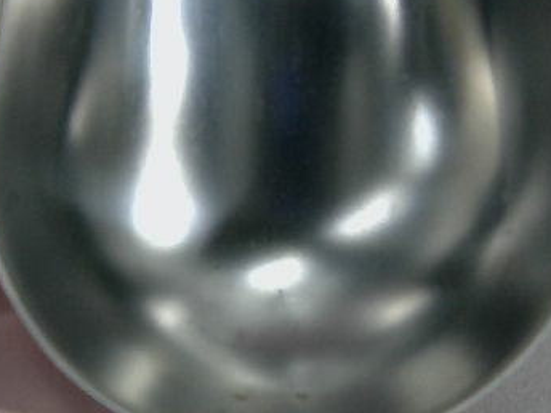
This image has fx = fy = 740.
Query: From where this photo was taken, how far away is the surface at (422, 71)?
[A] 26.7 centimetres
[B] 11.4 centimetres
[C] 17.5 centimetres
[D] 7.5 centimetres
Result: [B]
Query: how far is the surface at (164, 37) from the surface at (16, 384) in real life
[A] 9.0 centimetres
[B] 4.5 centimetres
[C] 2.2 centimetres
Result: [A]
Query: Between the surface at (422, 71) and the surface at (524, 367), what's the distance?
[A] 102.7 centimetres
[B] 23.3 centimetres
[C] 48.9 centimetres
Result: [B]
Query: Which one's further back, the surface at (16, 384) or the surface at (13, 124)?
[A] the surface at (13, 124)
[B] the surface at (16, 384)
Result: [B]
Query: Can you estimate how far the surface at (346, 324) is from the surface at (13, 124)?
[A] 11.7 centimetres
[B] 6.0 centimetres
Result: [B]
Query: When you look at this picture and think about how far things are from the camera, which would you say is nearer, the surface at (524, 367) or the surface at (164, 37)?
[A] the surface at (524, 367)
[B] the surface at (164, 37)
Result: [B]
